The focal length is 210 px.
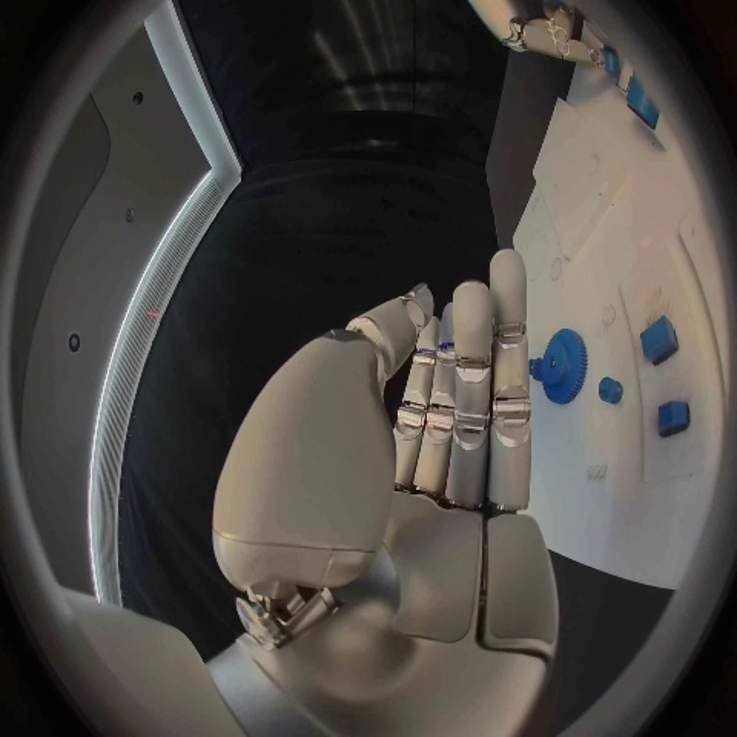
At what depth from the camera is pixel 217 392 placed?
2.460 ft

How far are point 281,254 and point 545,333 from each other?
1.006 metres

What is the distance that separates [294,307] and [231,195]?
1.151 metres

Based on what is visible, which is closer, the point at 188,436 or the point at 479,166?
the point at 188,436

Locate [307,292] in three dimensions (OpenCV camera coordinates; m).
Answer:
(-0.254, -0.246, 0.796)

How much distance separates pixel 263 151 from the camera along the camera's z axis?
109.2cm

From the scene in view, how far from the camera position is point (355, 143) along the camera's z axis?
3.372 feet

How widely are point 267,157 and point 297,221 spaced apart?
31.68 inches

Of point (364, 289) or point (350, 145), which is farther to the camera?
point (350, 145)

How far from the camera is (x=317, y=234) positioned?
871mm

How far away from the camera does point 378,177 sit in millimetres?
922

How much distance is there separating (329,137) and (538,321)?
1.481 m

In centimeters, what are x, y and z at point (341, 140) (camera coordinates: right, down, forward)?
(-18.9, -117.7, 102.7)

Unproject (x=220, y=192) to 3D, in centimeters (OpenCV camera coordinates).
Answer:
(-110.5, -103.6, 108.0)

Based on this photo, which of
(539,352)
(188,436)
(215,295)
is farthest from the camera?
(215,295)

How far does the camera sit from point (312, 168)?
40.48 inches

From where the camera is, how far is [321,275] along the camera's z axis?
807 millimetres

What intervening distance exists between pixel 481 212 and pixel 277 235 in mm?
1005

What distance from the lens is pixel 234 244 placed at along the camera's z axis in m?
0.959

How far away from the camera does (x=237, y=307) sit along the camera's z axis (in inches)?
32.95

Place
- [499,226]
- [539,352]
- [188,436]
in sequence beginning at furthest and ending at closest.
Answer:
[188,436]
[499,226]
[539,352]

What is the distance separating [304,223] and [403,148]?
2.325 ft
